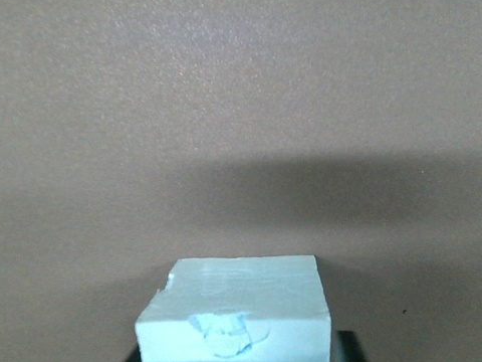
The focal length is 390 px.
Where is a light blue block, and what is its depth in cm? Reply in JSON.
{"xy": [234, 336], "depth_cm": 11.5}
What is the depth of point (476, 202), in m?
0.163
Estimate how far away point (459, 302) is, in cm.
17.4
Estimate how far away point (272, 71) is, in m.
0.151
